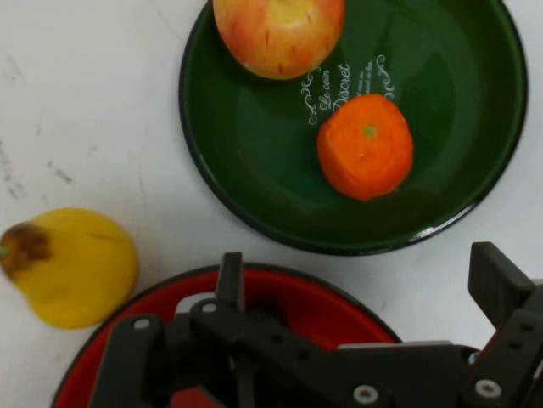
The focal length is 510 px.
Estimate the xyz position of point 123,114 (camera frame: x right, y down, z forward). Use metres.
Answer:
(-0.102, -0.061, 0.356)

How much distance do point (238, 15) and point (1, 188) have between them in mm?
202

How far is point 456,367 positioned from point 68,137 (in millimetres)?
317

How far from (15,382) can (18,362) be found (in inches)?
0.48

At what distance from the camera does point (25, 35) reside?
37.4cm

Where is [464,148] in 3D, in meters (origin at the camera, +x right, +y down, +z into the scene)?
(0.118, -0.034, 0.316)

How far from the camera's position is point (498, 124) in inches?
12.18

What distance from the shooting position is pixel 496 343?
10.8 centimetres

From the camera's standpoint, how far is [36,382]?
1.093 feet

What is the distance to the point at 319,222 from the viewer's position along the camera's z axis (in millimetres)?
317

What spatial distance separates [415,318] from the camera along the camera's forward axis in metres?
0.311

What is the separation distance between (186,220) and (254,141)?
6.9 centimetres

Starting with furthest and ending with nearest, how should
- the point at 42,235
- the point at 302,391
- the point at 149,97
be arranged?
the point at 149,97, the point at 42,235, the point at 302,391

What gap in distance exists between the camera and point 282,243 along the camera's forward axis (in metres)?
0.305

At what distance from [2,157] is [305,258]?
0.726ft

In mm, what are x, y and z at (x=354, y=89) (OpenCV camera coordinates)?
(53, -74, 334)

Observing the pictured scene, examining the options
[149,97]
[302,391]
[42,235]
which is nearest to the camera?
[302,391]

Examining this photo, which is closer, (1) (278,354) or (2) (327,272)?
(1) (278,354)

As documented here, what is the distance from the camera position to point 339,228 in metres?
0.314

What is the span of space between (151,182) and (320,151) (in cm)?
11.9

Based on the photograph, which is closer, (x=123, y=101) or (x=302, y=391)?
(x=302, y=391)

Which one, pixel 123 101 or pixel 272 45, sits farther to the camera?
pixel 123 101

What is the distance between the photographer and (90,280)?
0.295 m
